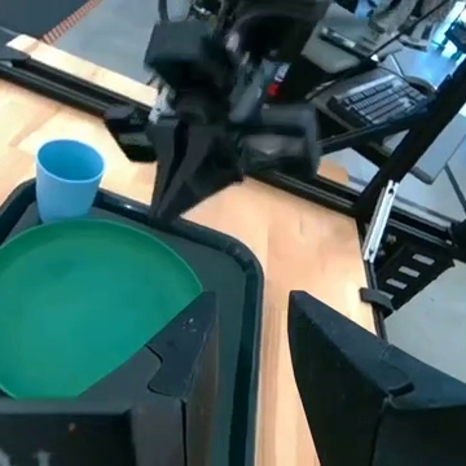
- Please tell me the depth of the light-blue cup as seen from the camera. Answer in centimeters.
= 51.8
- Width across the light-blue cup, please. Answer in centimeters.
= 7.0
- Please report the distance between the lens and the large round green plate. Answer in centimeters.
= 50.0
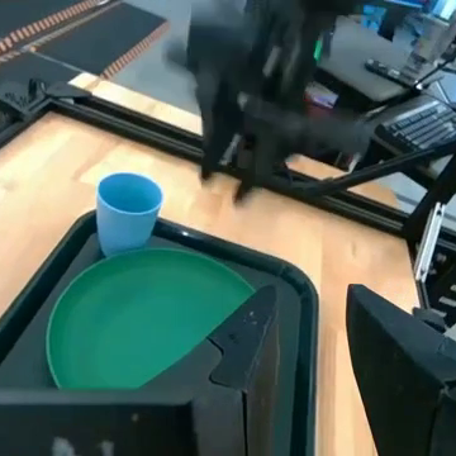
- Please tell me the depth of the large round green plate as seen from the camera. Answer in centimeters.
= 51.1
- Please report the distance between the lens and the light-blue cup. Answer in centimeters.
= 52.9
